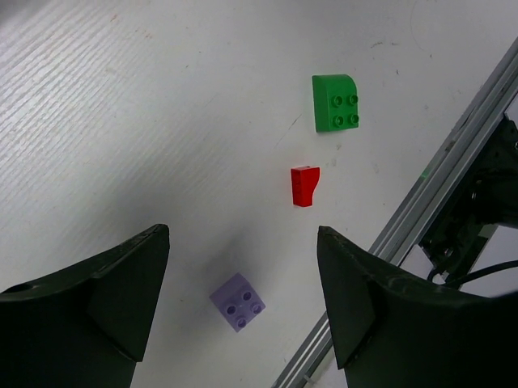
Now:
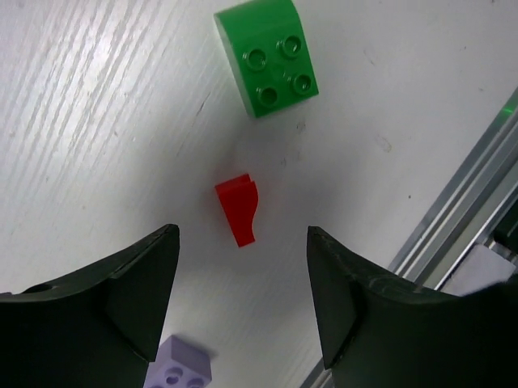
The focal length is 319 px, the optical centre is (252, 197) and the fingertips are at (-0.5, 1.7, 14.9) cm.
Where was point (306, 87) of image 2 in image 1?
[356, 121]
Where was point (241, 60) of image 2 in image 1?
[331, 99]
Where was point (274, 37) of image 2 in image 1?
[347, 93]
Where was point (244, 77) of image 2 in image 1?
[329, 108]
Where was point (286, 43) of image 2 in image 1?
[351, 97]
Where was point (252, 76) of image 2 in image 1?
[334, 108]
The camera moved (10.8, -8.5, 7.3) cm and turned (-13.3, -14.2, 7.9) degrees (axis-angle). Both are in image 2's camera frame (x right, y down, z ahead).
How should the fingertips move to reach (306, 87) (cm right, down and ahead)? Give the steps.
Match in image 1: (356, 121)
Lens distortion: small
Corrected for the turn = (356, 121) rotated by (13.3, 14.2, -7.9) degrees = (449, -3)
Disparity in x = 449 - 306 = 143 px
Pixels from centre = 449 - 252 = 197 px
Depth = (focal length · move right - pixels from centre · move ahead) / disparity = (319 · 10.8 - 197 · 7.3) / 143 = (3445.2 - 1438.1) / 143 = 2007.1 / 143 = 14.0 cm
Right of the camera = (x - centre x) · depth / focal length = (306 - 252) · 14.0 / 319 = 2.4 cm
Down from the camera = (y - centre y) · depth / focal length = (87 - 197) · 14.0 / 319 = -4.8 cm
From the fingertips = (right, down, depth) - fingertips = (2.4, -4.8, 14.0) - (-0.5, 1.7, 14.9) = (2.9, -6.5, -0.9) cm
If I closed now, would that point be between the fingertips? no
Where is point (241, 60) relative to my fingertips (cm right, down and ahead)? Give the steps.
Match in image 1: (331, 99)
Lens distortion: small
Corrected for the turn = (331, 99) rotated by (13.3, 14.2, -7.9) degrees = (414, -25)
Disparity in x = 414 - 241 = 173 px
Pixels from centre = 414 - 252 = 162 px
Depth = (focal length · move right - pixels from centre · move ahead) / disparity = (319 · 10.8 - 162 · 7.3) / 173 = (3445.2 - 1182.6) / 173 = 2262.6 / 173 = 13.1 cm
Right of the camera = (x - centre x) · depth / focal length = (241 - 252) · 13.1 / 319 = -0.5 cm
Down from the camera = (y - centre y) · depth / focal length = (60 - 197) · 13.1 / 319 = -5.6 cm
From the fingertips = (right, down, depth) - fingertips = (-0.5, -5.6, 13.1) - (-0.5, 1.7, 14.9) = (0.0, -7.3, -1.8) cm
If I closed now, would that point be between the fingertips? no
